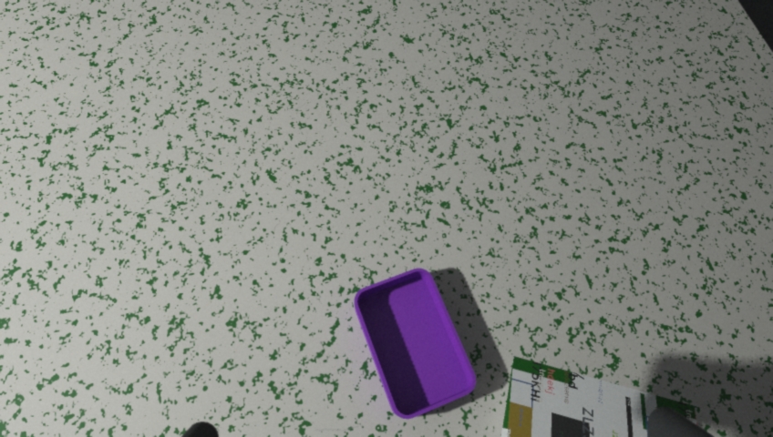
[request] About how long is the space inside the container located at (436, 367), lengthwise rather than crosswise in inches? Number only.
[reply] 2.4
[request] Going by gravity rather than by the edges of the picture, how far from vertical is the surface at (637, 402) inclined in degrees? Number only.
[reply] 75
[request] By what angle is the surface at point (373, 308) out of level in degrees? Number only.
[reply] 0
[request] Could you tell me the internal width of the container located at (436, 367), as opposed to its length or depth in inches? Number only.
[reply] 1.5
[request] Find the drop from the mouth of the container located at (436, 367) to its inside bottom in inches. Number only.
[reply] 0.5
